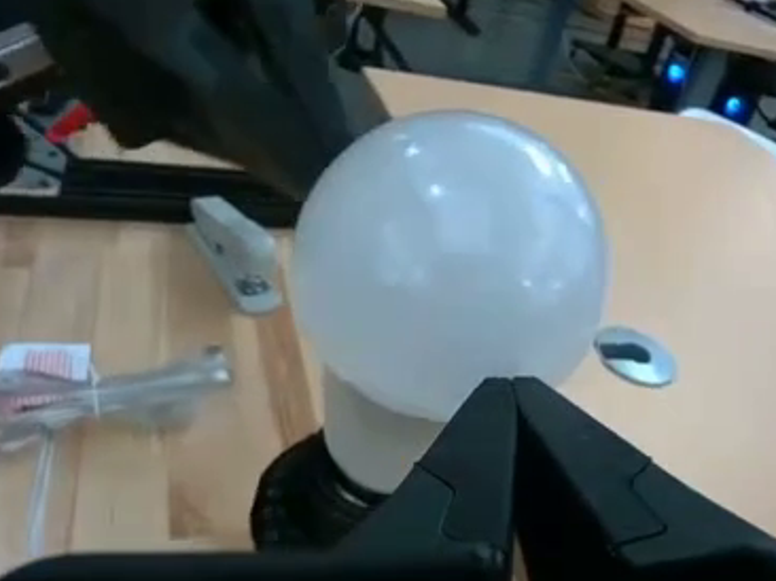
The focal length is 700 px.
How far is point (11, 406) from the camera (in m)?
0.395
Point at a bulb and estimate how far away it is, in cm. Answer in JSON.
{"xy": [448, 266], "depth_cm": 11.9}
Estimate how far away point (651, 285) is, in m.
0.710
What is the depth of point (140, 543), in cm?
35.5
